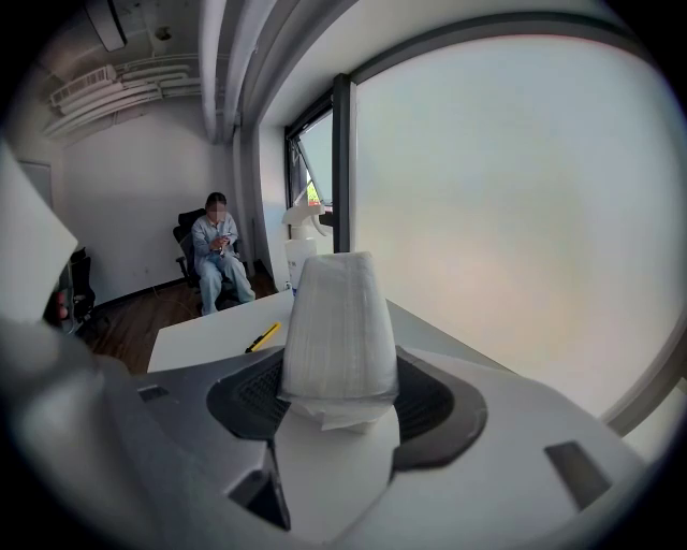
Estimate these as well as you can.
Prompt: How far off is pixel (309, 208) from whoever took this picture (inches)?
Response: about 10.4 in

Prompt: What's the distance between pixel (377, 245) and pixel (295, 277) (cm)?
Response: about 63.9 cm

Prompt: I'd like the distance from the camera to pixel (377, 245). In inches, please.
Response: about 34.1 in

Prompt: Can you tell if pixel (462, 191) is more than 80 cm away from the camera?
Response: nope

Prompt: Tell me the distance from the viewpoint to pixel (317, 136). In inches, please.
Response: about 43.8 in

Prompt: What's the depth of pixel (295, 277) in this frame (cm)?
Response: about 31.2 cm

